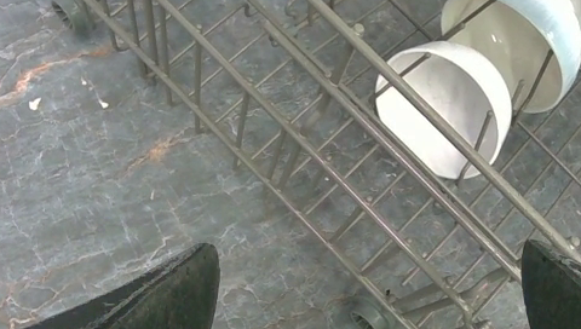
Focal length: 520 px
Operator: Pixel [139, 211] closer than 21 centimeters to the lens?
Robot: no
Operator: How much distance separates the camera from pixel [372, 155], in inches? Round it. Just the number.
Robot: 18
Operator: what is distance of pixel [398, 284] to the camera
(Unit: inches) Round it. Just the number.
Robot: 16
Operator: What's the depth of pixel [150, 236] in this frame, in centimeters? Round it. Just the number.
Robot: 40
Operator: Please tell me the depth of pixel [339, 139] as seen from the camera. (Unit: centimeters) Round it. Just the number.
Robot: 46
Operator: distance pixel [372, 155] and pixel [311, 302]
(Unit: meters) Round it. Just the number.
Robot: 0.14
